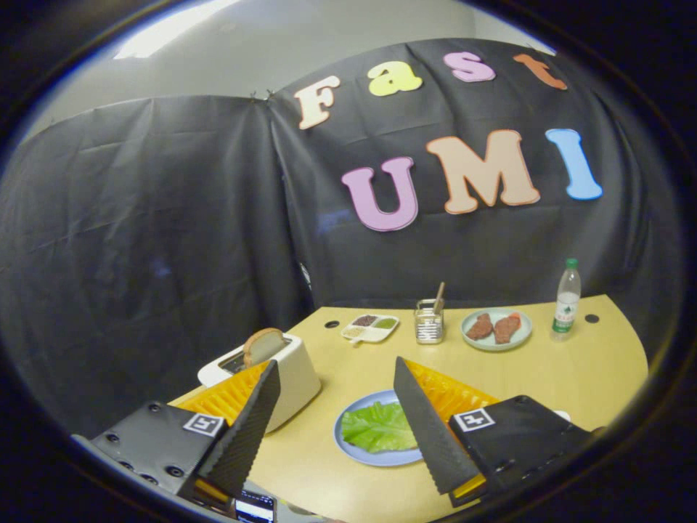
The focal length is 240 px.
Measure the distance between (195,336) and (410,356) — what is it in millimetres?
746

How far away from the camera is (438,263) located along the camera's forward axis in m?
0.893

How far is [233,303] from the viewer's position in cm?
85.9

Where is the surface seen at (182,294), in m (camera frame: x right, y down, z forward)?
(-0.598, 0.131, 0.702)

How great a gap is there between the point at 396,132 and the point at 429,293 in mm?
777

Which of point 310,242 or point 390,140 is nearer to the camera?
point 390,140

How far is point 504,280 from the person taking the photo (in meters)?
0.766

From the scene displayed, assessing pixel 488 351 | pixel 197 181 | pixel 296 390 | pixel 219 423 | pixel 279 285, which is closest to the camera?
pixel 219 423

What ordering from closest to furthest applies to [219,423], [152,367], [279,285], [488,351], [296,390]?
[219,423] < [296,390] < [488,351] < [152,367] < [279,285]

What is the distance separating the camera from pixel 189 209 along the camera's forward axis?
74.7 centimetres

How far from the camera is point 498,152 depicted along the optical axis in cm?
65.4

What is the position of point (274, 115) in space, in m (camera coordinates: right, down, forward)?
(-0.409, -0.965, 1.065)

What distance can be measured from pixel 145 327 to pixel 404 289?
1037 millimetres

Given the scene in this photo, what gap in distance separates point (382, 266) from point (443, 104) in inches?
33.21

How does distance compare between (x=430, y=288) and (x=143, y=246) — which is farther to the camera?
(x=430, y=288)

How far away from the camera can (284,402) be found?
363mm

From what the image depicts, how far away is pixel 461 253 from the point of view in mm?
836

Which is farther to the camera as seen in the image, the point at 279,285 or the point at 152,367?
the point at 279,285

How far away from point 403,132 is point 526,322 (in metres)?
0.889

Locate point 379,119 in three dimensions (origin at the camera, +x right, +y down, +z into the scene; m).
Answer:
(0.136, -0.696, 0.840)

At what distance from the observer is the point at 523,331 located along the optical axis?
1.622ft

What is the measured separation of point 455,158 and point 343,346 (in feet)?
2.778

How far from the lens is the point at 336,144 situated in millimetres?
976
